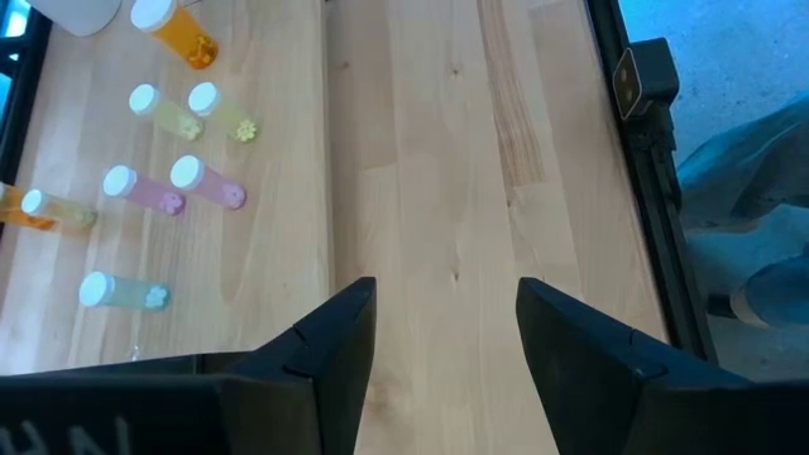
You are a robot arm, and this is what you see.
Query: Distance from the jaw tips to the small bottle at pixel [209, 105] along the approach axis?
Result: In the gripper's forward direction, the gap from the tips to the small bottle at pixel [209, 105] measures 24.6 centimetres.
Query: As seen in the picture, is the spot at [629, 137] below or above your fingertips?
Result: The spot at [629, 137] appears above the fingertips in the picture.
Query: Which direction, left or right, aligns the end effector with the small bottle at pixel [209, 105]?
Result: The lateral correction needed for the small bottle at pixel [209, 105] is to the left.
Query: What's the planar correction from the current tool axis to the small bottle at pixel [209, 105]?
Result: To line the gripper up with the small bottle at pixel [209, 105] in its own frame, it should move 17.2 centimetres left and 3.9 centimetres up.
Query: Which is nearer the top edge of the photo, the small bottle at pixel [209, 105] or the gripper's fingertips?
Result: The small bottle at pixel [209, 105] is closer to the top edge than the gripper's fingertips.
